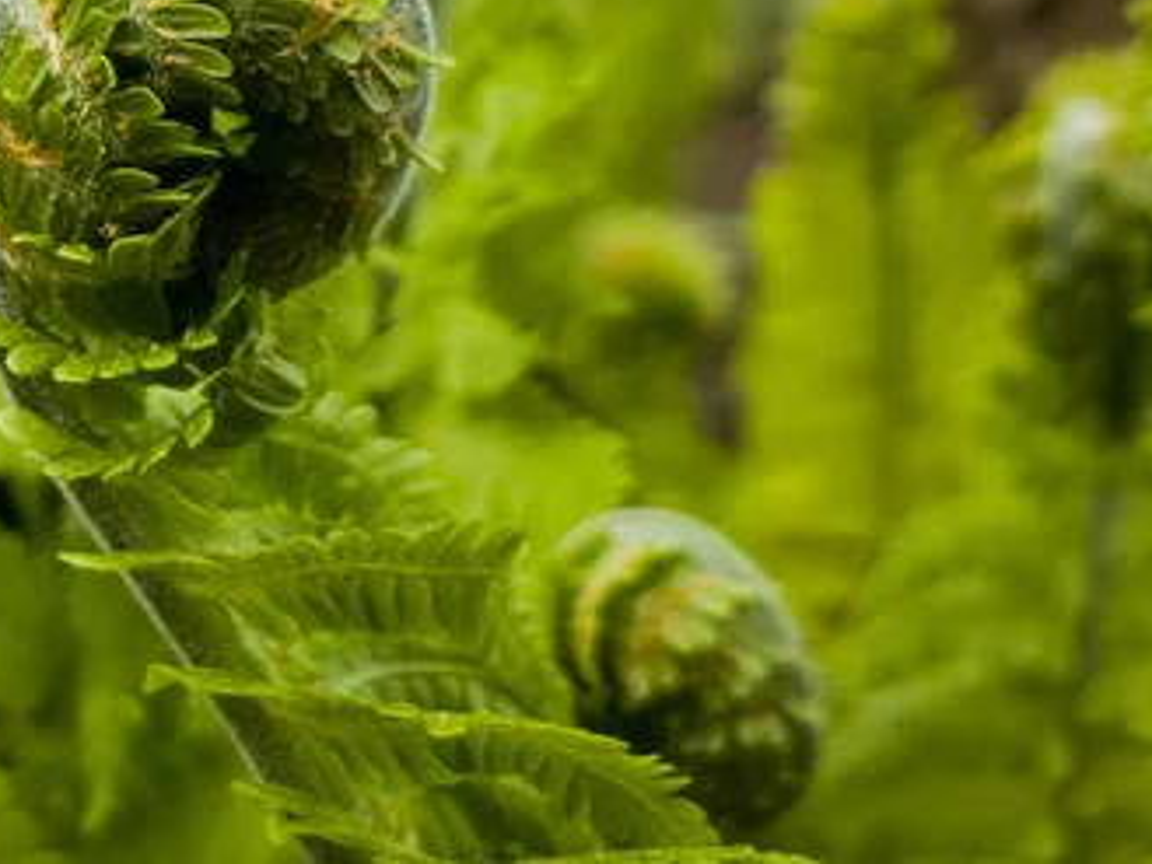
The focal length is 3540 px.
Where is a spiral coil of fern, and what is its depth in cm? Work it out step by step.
Location: (688, 659)
Edge pixels: (586, 522), (793, 802)
Size in pixels = sqrt((793 - 586)^2 + (802 - 522)^2) = 348 px
Real size ≈ 3.1 cm
Depth = focal length * real size / size in pixels = 3540 * 3.1 / 348 = 31.5 cm
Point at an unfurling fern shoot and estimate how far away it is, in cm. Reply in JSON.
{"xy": [173, 162], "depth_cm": 26.8}
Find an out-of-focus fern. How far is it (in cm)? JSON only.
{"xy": [863, 274], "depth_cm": 53.9}
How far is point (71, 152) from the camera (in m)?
0.264
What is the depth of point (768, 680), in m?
0.321
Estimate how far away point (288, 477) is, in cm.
29.7
